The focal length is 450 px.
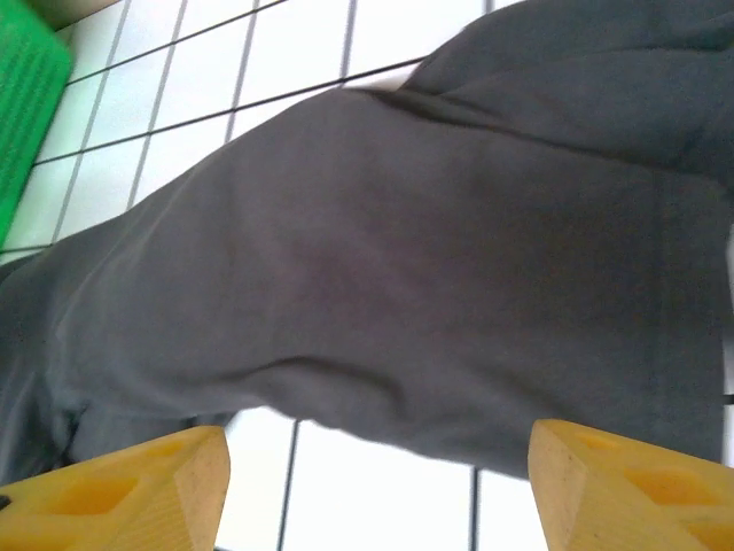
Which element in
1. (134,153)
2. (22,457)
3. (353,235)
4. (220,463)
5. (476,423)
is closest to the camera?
(220,463)

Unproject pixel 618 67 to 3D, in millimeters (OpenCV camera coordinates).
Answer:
(128, -108, 227)

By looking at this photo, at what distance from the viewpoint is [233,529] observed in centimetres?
24.6

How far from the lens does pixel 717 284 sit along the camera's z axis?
0.182m

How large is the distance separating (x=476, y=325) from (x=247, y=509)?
160 mm

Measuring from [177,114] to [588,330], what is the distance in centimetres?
36.6

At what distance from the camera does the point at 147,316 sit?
280 mm

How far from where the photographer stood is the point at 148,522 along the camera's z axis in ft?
0.207

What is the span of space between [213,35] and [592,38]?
0.318 m

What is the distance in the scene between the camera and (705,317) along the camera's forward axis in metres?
0.181

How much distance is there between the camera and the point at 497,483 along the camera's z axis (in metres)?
0.196

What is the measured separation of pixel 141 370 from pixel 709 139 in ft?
1.050

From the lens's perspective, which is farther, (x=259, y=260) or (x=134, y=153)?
(x=134, y=153)

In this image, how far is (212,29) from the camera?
0.406 metres

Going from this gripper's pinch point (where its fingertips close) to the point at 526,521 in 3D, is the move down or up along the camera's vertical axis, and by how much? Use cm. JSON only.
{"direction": "down", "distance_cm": 6.6}

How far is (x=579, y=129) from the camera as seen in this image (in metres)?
0.227

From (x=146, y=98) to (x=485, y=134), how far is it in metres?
0.342

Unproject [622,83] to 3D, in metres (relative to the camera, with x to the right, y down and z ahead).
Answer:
(0.128, -0.099, 0.224)

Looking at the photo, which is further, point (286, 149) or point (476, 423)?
point (286, 149)

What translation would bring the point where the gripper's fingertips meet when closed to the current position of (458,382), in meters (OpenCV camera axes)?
(0.042, 0.015, 0.124)

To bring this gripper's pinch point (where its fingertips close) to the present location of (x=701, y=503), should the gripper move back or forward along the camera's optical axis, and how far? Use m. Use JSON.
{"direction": "back", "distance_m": 0.030}

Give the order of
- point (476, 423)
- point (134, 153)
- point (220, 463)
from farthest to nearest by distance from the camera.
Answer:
point (134, 153)
point (476, 423)
point (220, 463)

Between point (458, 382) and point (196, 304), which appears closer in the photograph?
point (458, 382)

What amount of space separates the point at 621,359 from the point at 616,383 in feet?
0.034

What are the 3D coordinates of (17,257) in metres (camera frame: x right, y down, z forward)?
(-0.343, -0.022, 0.441)

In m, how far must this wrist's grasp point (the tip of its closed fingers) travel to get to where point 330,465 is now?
0.154

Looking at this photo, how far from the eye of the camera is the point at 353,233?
246 mm
